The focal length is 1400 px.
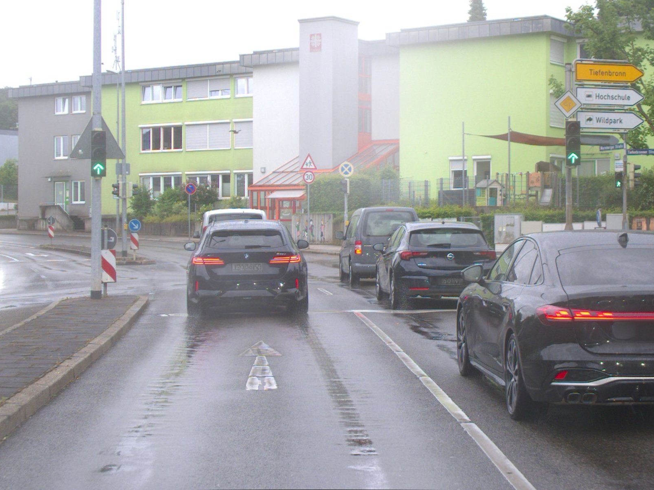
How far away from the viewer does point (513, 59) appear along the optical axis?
72033 mm

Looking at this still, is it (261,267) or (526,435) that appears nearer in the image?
(526,435)

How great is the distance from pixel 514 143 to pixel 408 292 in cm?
5067

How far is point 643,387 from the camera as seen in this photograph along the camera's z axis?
370 inches

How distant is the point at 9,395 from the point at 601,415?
4.47m

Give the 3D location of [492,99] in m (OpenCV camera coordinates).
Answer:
(8.58, -7.53, 72.76)

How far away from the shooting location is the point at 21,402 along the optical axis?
410 inches

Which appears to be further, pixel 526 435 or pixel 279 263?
pixel 279 263

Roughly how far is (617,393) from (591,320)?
0.52 metres

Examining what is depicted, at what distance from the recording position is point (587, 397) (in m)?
9.51

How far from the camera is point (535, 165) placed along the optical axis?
7142 centimetres

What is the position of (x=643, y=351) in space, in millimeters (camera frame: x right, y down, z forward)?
(2136, 718, 9491)

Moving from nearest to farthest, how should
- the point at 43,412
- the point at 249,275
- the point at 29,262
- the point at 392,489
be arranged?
the point at 392,489 → the point at 43,412 → the point at 249,275 → the point at 29,262

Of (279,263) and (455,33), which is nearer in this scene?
(279,263)

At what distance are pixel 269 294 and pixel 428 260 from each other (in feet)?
9.50

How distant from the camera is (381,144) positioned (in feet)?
259

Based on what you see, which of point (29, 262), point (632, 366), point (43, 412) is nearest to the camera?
point (632, 366)

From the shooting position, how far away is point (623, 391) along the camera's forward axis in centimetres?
944

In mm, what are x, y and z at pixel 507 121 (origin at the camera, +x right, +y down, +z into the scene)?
(9310, -6325, 72213)

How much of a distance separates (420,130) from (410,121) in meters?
3.70

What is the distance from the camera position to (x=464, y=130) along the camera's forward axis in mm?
73653

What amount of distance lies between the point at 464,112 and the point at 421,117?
2691 mm

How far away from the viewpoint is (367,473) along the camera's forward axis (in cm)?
839
